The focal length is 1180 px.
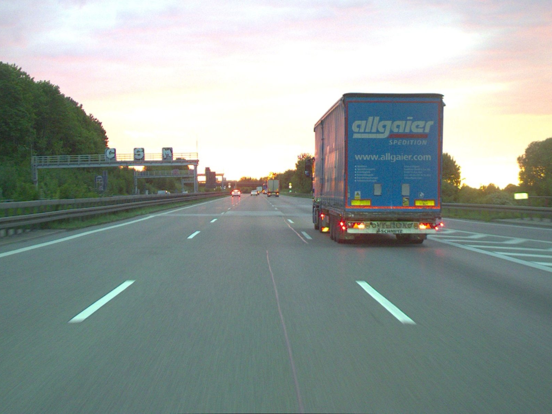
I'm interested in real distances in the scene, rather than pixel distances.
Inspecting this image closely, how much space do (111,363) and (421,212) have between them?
20248 mm

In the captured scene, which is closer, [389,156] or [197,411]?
[197,411]

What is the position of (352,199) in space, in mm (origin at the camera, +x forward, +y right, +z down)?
(31587, 2030, -189)

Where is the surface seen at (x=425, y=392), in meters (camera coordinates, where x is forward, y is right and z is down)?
(8.87, 1.12, 1.38)

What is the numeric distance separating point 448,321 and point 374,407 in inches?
214

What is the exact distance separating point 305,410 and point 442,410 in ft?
3.07

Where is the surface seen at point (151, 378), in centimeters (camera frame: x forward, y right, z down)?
(946, -99, 136)

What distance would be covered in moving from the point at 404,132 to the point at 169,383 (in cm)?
2105

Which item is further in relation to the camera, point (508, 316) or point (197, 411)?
point (508, 316)

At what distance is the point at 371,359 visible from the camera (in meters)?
10.5

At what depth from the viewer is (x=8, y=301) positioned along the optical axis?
51.3 ft

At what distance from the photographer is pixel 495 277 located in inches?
797

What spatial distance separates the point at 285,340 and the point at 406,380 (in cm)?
261

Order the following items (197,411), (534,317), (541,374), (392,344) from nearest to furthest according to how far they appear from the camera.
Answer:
(197,411) < (541,374) < (392,344) < (534,317)

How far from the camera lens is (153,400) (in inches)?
335

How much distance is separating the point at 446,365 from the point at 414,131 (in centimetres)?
1982

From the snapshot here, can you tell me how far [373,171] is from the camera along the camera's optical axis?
2970cm

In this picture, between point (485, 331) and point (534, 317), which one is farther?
point (534, 317)

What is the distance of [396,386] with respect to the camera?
9.07m

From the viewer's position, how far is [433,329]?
12.7m

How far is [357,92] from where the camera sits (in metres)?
29.9

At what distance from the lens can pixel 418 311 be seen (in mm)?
14644

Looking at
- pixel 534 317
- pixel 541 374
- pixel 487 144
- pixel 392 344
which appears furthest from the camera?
pixel 487 144
